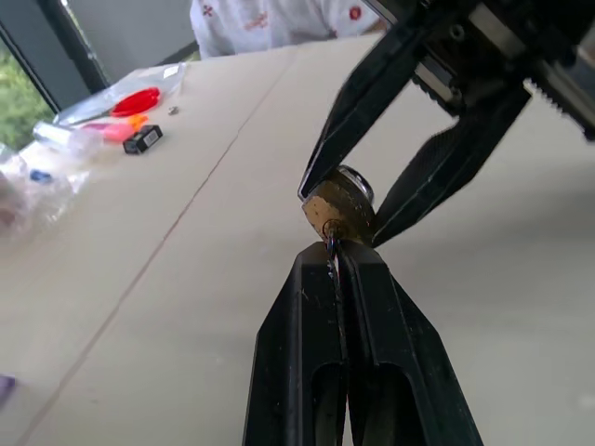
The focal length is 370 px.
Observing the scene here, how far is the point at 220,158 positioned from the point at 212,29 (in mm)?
616

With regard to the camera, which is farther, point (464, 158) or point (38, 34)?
point (38, 34)

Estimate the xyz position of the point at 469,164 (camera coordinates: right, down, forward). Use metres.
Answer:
(0.057, -0.020, 0.122)

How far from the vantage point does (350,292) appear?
0.071 m

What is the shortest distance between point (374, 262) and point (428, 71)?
0.087 metres

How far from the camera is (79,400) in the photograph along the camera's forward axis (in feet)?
0.677

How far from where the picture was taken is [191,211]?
12.26 inches

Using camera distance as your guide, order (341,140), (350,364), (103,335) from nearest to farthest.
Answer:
(350,364), (341,140), (103,335)

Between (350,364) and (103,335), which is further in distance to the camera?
(103,335)

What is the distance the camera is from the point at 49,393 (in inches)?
8.42

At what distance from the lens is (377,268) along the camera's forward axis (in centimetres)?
7.4

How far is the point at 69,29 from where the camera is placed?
732 mm

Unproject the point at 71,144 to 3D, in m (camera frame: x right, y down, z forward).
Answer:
(-0.269, -0.095, 0.430)

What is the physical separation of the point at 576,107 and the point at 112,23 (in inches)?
38.41

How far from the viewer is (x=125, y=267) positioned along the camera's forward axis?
278 millimetres

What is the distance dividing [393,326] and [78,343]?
24.2cm

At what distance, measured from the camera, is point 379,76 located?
0.383 feet

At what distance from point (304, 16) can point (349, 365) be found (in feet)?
2.579

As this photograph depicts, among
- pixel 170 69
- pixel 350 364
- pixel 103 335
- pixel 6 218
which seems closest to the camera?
pixel 350 364

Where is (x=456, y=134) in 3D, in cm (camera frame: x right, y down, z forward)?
(5.5, -3.1, 12.6)

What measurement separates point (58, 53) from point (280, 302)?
3.008 feet

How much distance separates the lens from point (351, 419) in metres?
0.067
